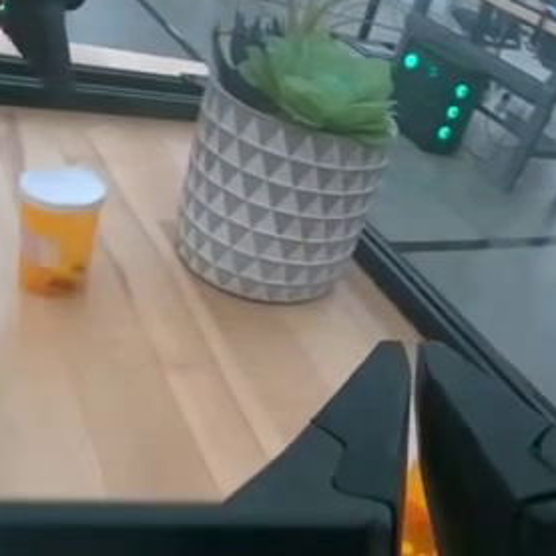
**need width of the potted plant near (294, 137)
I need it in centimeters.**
12 centimeters

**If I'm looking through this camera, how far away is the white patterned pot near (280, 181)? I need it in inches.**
16 inches

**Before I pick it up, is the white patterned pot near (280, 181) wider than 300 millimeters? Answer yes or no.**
no

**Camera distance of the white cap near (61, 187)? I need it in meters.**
0.36 meters

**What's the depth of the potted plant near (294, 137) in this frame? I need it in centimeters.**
39 centimeters

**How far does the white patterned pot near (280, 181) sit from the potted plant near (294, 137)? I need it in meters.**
0.03 meters

